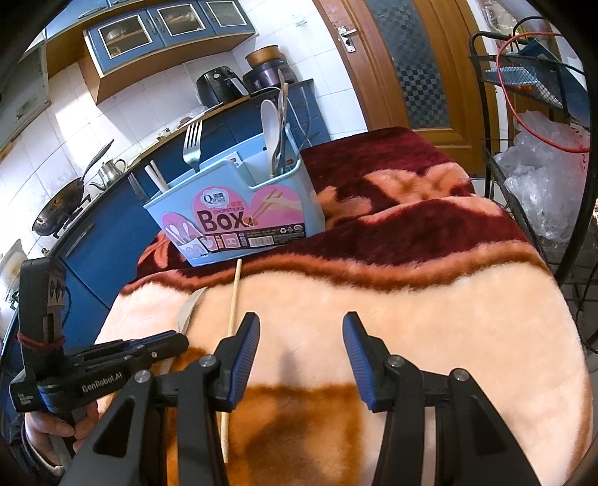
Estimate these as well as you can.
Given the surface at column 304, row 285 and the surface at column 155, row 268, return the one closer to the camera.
the surface at column 304, row 285
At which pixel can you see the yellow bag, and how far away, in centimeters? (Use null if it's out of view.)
null
